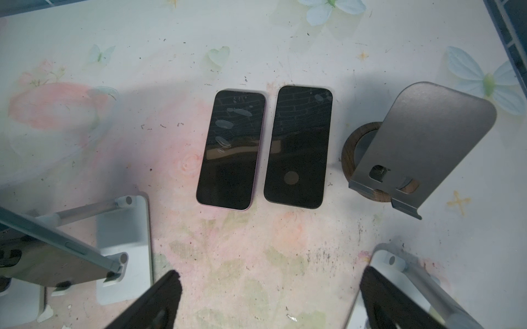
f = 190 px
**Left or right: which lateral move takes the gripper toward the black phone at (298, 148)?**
right

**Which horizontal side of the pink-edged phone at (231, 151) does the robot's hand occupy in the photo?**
right

